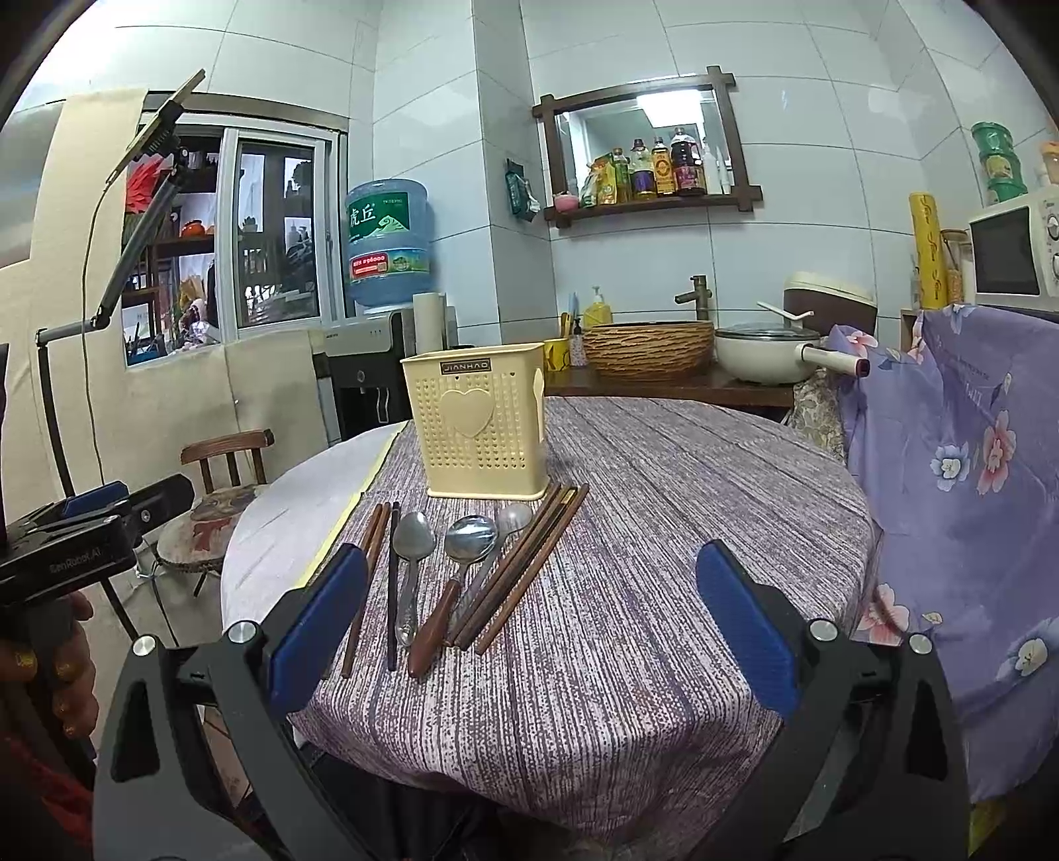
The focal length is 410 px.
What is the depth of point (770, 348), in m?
0.78
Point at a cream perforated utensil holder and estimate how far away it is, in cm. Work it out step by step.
Location: (477, 421)
Opposite edges: (417, 430), (543, 420)
Span in pixels = √((543 - 417)² + (430 - 420)²) = 126 px
Physical span ≈ 13.4 cm
Depth = focal length × physical span / span in pixels = 410 × 13.4 / 126 = 43.6 cm
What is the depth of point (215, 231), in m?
0.80
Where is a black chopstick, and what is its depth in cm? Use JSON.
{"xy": [392, 583], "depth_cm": 28.5}
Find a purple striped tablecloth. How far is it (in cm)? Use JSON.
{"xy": [662, 530], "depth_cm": 33.0}
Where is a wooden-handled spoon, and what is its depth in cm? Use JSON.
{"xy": [470, 537], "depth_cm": 31.7}
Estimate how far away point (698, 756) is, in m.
0.15
